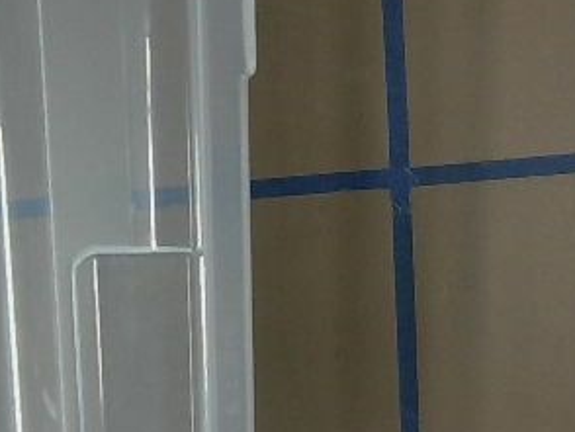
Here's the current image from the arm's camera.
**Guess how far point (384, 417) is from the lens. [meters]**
Around 0.496 meters.

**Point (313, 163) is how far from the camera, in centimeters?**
Looks like 46.1 centimeters.

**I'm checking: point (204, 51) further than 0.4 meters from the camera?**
no

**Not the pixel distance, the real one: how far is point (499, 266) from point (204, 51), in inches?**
Somewhere around 10.9 inches.

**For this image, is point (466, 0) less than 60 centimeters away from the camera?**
yes

